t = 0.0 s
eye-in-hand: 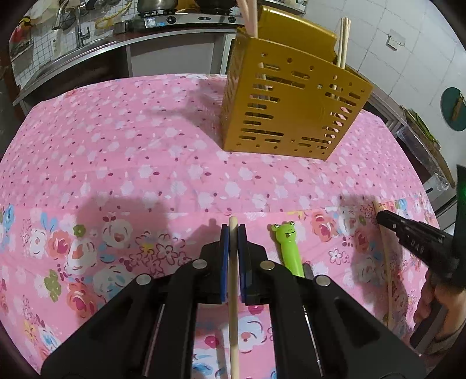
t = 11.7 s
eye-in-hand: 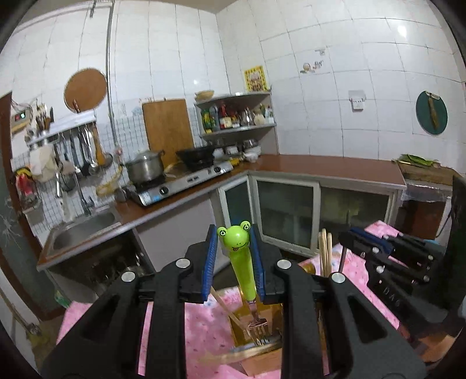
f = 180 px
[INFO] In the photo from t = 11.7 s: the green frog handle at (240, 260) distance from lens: 11.9 cm
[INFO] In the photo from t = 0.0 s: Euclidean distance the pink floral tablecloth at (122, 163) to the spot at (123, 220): 6.6 cm
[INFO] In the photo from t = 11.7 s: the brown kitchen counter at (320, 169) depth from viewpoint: 110.2 cm
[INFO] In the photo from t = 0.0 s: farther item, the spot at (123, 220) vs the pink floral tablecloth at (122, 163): The pink floral tablecloth at (122, 163)
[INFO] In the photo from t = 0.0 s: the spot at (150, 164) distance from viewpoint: 17.4 cm
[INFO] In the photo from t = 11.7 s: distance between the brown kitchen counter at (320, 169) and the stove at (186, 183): 87.1 cm
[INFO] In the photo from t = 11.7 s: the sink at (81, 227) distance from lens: 76.7 cm
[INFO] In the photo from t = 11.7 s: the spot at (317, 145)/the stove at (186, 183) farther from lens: The spot at (317, 145)
